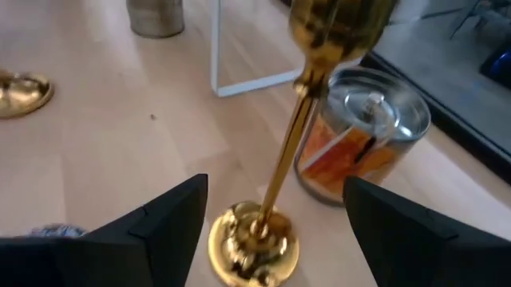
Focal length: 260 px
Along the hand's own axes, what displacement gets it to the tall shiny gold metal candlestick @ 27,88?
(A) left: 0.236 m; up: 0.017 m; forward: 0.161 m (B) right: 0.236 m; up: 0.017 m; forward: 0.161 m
(A) left: 0.236 m; up: 0.017 m; forward: 0.161 m
